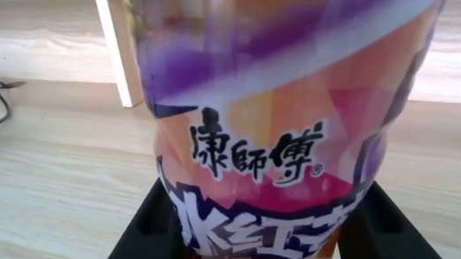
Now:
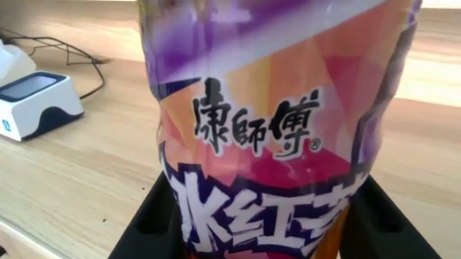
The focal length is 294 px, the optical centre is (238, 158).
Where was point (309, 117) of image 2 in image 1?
moved
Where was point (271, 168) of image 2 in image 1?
moved
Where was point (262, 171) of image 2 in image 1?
moved
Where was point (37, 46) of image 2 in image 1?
out of view
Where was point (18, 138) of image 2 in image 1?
out of view
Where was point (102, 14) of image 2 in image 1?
[2, 24]
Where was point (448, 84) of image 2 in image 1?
[452, 78]
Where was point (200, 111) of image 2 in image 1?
moved
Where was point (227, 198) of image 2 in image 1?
moved
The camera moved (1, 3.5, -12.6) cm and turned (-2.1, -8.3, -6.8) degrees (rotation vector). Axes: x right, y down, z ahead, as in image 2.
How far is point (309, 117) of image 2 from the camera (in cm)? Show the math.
In image 1: it moved, so can't triangulate
Depth: about 6.0 cm
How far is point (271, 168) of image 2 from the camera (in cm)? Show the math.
In image 1: it moved, so can't triangulate
Depth: about 6.5 cm
